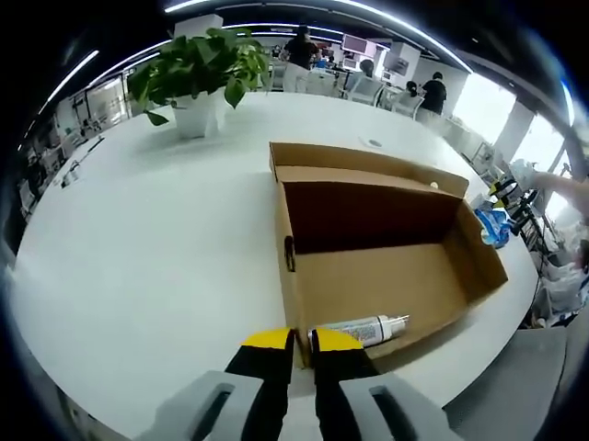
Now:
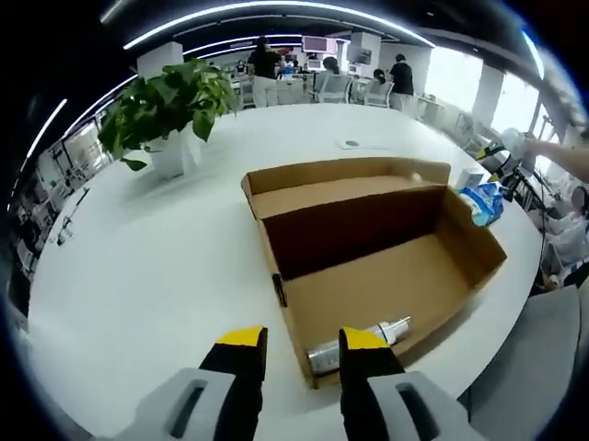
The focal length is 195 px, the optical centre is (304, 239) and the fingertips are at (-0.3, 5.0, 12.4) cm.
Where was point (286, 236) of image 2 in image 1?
[304, 207]
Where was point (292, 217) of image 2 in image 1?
[313, 188]
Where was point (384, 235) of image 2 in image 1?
[395, 232]
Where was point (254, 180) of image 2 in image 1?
[276, 151]
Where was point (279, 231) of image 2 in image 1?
[298, 199]
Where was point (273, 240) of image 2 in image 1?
[291, 206]
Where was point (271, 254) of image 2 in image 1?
[288, 218]
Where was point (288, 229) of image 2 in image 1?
[308, 199]
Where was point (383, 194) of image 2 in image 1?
[404, 189]
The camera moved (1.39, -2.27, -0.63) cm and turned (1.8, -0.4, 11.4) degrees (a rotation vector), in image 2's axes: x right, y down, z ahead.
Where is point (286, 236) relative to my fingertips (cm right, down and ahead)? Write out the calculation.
Match in image 1: (304, 207)
Lens distortion: small
Corrected for the turn = (304, 207) rotated by (-1.8, 0.4, -11.4) degrees = (300, 214)
Parallax in y = 214 - 236 = -22 px
Pixels from centre = 214 - 239 = -25 px
Depth = (focal length * move down - pixels from centre * move ahead) / parallax = (195 * (-2.27) - (-25) * (-0.63)) / (-22) = (-442.65 - 15.75) / (-22) = -458.4 / (-22) = 20.8 cm
Right of the camera = (x - centre x) * depth / focal length = (286 - 304) * 20.8 / 195 = -1.9 cm
Down from the camera = (y - centre y) * depth / focal length = (236 - 239) * 20.8 / 195 = -0.3 cm
Offset = (right, down, depth) - fingertips = (-1.9, -0.3, 20.8) - (-0.3, 5.0, 12.4) = (-1.6, -5.3, 8.4) cm
If I closed now, would that point be between the fingertips? no
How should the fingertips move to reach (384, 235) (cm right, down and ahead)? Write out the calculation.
Match in image 1: (395, 232)
Lens distortion: too large to triangulate
Depth by eye: about 26.8 cm
Right of the camera: about 11.7 cm
Down from the camera: about -0.5 cm
Offset = (right, down, depth) - fingertips = (11.7, -0.5, 26.8) - (-0.3, 5.0, 12.4) = (12.0, -5.5, 14.4) cm
If I closed now, would that point be between the fingertips? no
